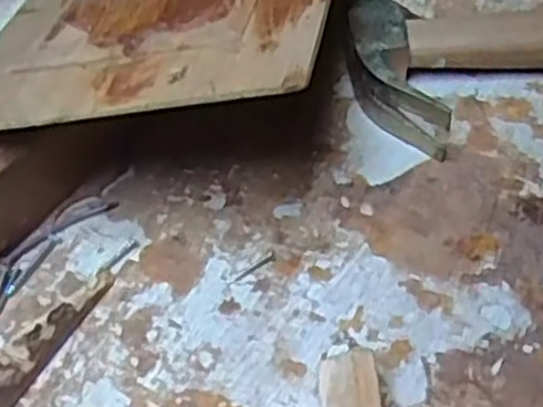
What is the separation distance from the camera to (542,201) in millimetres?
365

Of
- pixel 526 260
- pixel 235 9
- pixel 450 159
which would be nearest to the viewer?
pixel 235 9

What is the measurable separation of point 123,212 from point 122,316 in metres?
0.053

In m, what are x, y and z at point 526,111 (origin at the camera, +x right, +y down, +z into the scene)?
(0.133, -0.048, 0.399)

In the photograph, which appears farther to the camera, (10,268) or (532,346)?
(10,268)

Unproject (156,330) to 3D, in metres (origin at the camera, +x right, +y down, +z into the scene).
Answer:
(-0.045, 0.051, 0.341)

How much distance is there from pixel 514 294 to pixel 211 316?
0.424 feet

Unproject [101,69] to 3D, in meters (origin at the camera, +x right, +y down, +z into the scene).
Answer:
(-0.063, -0.051, 0.319)

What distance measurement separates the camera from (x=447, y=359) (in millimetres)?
322

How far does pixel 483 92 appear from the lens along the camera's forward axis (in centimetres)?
40.7

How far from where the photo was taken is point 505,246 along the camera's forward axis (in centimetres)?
35.1

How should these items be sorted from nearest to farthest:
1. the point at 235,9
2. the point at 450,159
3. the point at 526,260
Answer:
1. the point at 235,9
2. the point at 526,260
3. the point at 450,159

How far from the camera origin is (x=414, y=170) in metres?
0.380

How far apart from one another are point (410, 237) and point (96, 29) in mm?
158

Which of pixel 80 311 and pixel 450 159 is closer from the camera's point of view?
pixel 80 311

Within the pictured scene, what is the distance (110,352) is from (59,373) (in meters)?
0.020

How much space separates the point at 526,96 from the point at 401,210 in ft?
0.335

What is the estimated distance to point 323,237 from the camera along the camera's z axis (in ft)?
1.193

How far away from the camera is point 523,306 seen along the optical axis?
1.093ft

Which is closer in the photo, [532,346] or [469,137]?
[532,346]

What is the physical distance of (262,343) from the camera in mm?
334

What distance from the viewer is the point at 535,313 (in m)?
0.331

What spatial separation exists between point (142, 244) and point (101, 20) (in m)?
0.097
